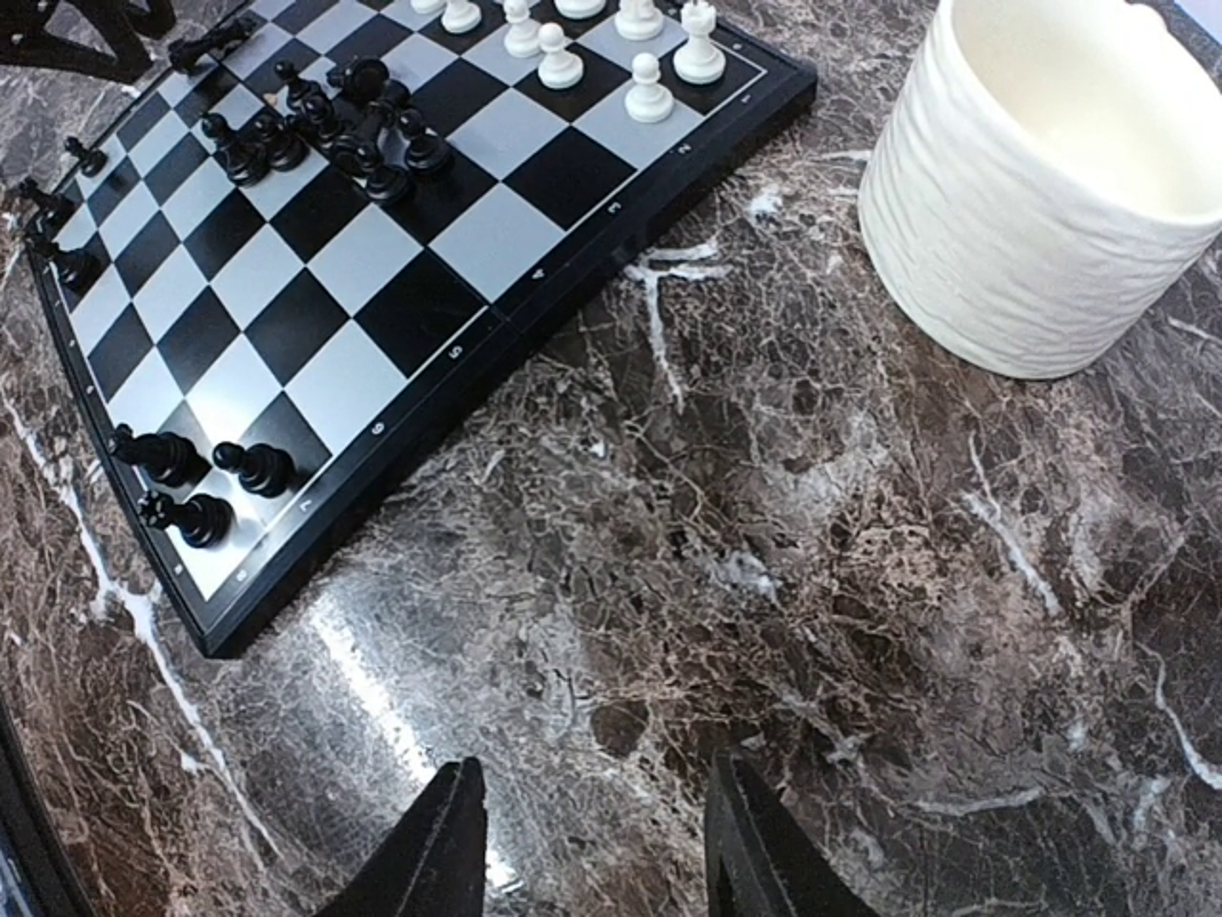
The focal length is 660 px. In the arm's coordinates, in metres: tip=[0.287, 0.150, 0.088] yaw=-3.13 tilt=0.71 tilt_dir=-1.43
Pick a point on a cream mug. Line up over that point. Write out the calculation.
Cream mug: at (1041, 186)
Spot straight below the gripper: (630, 722)
Offset right in the picture ≈ 0.096 m
Offset up in the picture ≈ 0.109 m
Picture right, in the arm's axes = (cos(yaw), sin(yaw)) = (cos(-3.13), sin(-3.13)) = (-1.000, -0.012)
Picture up, in the arm's axes = (-sin(yaw), cos(yaw)) = (0.012, -1.000)
Move = offset right × picture right + offset up × picture up = 0.096 × (-1.000, -0.012) + 0.109 × (0.012, -1.000) = (-0.095, -0.110) m
New position = tip + move = (0.287, 0.150) + (-0.095, -0.110) = (0.192, 0.040) m
Distance to move = √((-0.095)² + (-0.110)²) = 0.145 m
Lined up before moving (within 0.02 m)? 0.145 ≥ 0.02, so no
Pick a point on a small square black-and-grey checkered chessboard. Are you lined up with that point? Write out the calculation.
Small square black-and-grey checkered chessboard: at (308, 319)
Spot straight below the gripper: (630, 722)
Offset right in the picture ≈ -0.101 m
Offset up in the picture ≈ 0.120 m
Picture right, in the arm's axes = (cos(yaw), sin(yaw)) = (cos(-3.13), sin(-3.13)) = (-1.000, -0.012)
Picture up, in the arm's axes = (-sin(yaw), cos(yaw)) = (0.012, -1.000)
Move = offset right × picture right + offset up × picture up = -0.101 × (-1.000, -0.012) + 0.120 × (0.012, -1.000) = (0.102, -0.119) m
New position = tip + move = (0.287, 0.150) + (0.102, -0.119) = (0.389, 0.031) m
Distance to move = √(0.102² + (-0.119)²) = 0.157 m
Lined up (within 0.02 m)? 0.157 ≥ 0.02, so no
